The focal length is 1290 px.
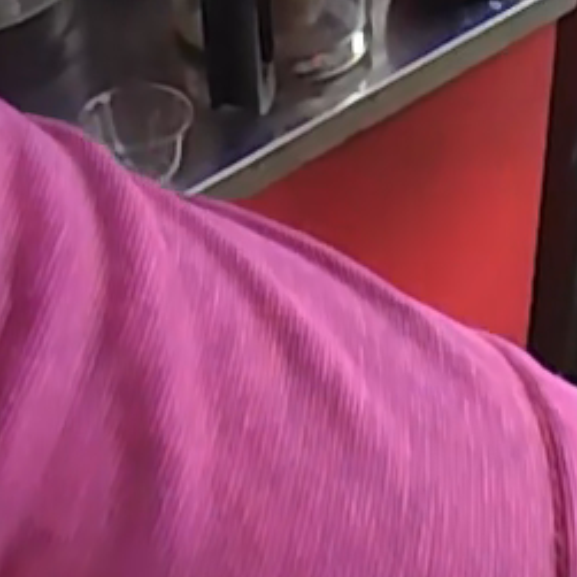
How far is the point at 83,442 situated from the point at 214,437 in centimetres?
1.5

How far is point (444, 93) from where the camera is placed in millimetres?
755

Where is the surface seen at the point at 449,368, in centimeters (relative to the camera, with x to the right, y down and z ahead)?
(2.2, 1.1, 17.6)

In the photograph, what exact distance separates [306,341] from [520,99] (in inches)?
25.11

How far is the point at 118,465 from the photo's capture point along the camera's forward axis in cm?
15.1

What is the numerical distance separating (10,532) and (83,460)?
1.1cm

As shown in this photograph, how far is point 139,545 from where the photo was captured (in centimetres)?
14.9

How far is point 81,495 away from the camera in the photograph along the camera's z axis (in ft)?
0.49

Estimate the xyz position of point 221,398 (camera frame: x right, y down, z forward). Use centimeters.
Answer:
(-0.8, 1.3, 15.8)

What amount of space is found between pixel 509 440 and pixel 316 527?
0.03m

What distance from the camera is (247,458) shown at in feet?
0.51

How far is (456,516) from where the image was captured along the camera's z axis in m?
0.16

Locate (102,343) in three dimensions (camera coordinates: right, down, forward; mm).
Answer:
(-22, 6, 155)

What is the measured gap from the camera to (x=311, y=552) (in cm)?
15.3

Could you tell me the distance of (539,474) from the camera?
166 millimetres

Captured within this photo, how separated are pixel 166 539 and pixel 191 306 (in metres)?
0.03

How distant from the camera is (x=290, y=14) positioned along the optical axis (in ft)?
2.24
